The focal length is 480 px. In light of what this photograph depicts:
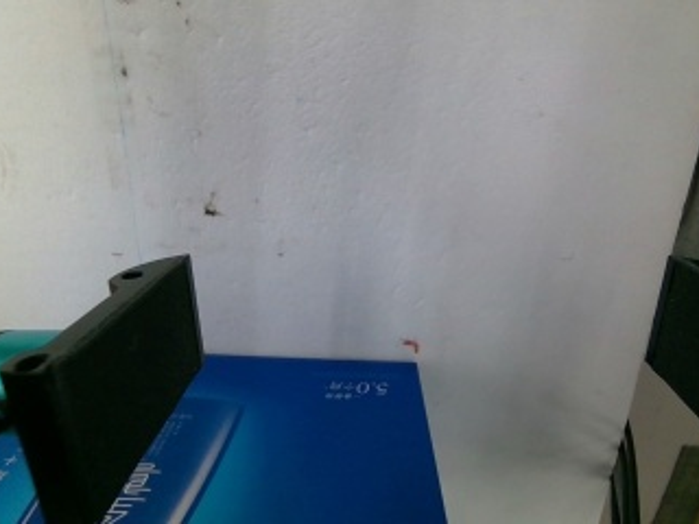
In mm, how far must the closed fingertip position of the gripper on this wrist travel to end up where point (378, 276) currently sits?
151

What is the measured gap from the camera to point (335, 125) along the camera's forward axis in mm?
239

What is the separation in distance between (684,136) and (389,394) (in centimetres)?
20.5

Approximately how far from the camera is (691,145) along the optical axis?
0.236 metres

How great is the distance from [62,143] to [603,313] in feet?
1.001

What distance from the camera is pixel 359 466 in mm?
202

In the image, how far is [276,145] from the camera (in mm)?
243

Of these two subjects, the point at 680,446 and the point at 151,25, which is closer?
the point at 151,25

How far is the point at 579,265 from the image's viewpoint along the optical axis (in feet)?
0.846

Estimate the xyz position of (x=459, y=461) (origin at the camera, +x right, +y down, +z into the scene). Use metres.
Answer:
(0.072, 0.130, 0.303)

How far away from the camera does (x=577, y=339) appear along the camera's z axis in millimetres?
272

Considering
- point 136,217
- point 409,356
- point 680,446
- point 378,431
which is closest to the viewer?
point 378,431

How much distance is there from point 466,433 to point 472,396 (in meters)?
0.028

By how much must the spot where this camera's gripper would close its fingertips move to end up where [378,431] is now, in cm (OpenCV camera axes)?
(-0.3, 7.2, 11.0)

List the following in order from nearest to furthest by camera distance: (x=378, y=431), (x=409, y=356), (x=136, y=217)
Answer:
1. (x=378, y=431)
2. (x=136, y=217)
3. (x=409, y=356)

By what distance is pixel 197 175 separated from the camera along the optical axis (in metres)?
0.249

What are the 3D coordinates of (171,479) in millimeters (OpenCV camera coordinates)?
(-71, 87, 194)

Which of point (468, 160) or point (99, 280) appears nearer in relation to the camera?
point (468, 160)

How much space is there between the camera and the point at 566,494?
1.015 ft

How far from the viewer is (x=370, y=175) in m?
0.246

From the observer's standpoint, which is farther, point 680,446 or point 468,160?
point 680,446

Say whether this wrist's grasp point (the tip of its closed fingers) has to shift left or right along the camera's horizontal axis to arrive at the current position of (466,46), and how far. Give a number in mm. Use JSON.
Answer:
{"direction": "right", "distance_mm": 39}

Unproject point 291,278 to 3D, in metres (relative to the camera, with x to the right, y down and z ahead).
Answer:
(-0.031, 0.009, 0.266)

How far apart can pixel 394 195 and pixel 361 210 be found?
0.75 inches

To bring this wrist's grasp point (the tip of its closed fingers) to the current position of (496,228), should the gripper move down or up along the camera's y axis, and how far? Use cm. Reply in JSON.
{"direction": "up", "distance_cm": 2.6}

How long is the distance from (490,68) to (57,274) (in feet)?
0.826

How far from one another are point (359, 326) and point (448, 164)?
0.103 metres
